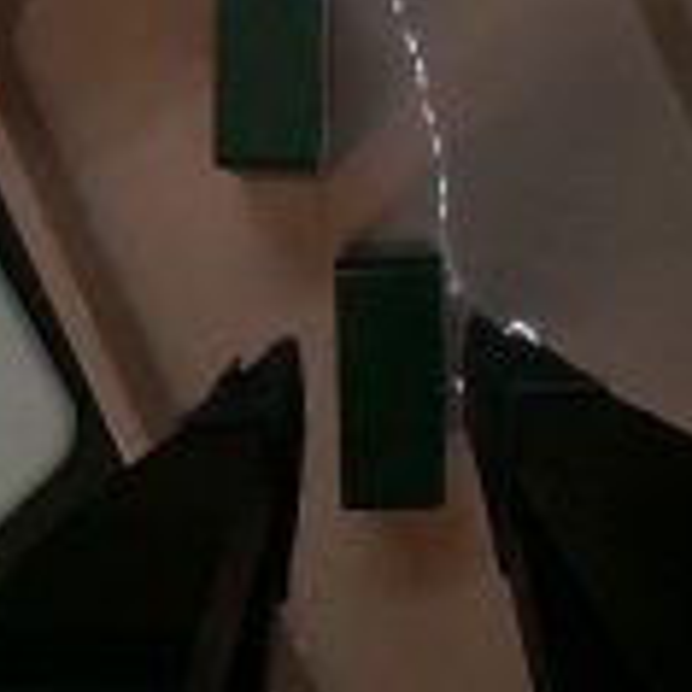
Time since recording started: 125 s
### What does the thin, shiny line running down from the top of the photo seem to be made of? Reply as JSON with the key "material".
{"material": "metal"}

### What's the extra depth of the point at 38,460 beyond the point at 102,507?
Relative to the camera, the point at 38,460 is deeper than the point at 102,507 by 11.5 cm.

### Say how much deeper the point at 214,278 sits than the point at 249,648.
The depth of the point at 214,278 exceeds that of the point at 249,648 by 9.5 cm.

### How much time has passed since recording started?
125 seconds

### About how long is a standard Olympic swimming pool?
50 metres

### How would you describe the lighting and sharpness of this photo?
Dim and rather blurry

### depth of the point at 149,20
Measured from the camera, the point at 149,20 is 20.5 cm away.

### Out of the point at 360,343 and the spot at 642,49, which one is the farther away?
Looking at the point at 360,343 and the spot at 642,49, the one further back is the spot at 642,49.

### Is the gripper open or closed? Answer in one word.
Open

